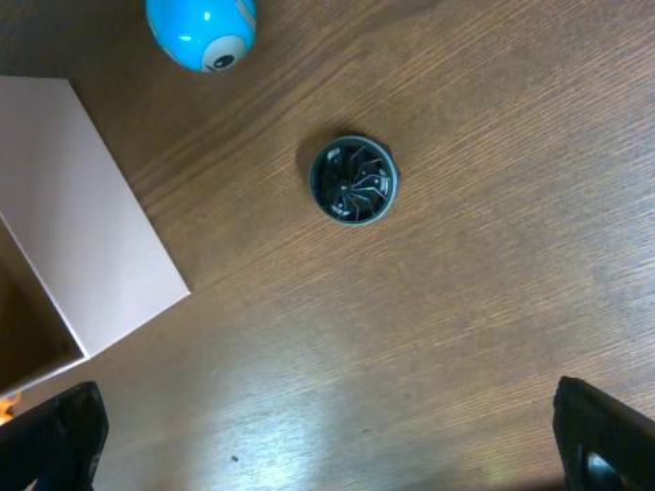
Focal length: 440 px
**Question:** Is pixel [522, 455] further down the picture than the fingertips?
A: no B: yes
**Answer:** B

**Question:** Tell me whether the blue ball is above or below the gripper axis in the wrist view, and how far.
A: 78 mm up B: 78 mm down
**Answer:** A

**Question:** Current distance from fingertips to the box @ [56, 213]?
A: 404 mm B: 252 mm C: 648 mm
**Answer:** B

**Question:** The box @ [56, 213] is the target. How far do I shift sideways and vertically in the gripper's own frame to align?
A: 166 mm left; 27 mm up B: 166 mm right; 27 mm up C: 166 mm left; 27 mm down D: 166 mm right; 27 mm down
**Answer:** C

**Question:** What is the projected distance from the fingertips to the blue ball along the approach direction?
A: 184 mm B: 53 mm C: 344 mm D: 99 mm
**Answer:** A

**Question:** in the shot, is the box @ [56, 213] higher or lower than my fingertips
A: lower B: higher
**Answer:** B

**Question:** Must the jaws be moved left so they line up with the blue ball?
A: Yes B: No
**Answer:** A

